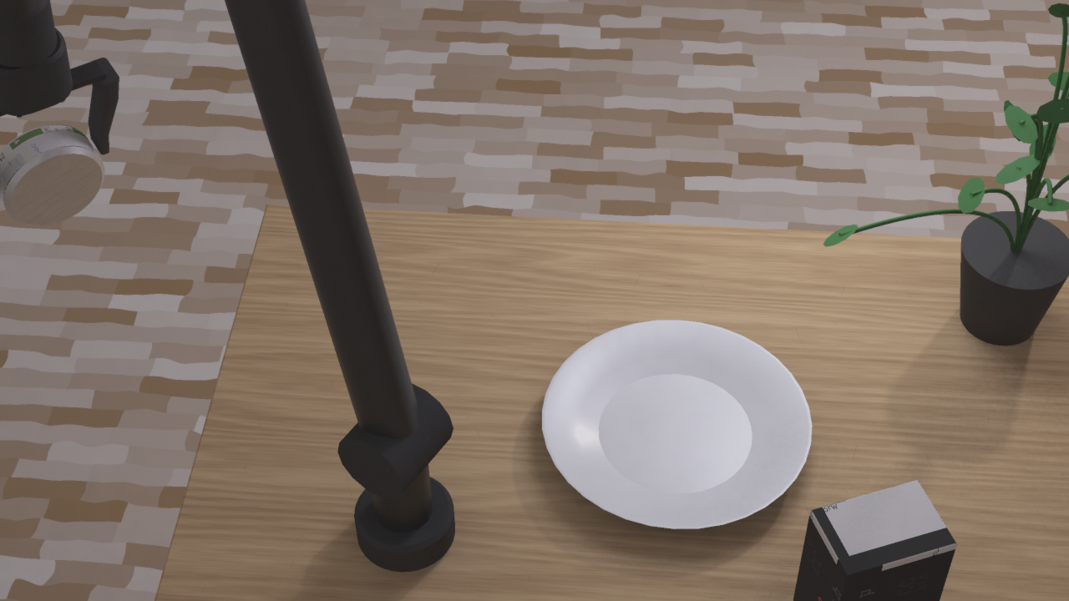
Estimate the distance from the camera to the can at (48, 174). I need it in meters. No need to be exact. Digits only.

1.3

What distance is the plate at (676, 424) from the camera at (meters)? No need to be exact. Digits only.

1.4

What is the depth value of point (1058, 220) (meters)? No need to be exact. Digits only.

2.6

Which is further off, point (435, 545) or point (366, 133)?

point (366, 133)

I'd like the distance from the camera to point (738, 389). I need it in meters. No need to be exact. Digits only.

1.5

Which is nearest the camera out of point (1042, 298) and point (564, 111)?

point (1042, 298)

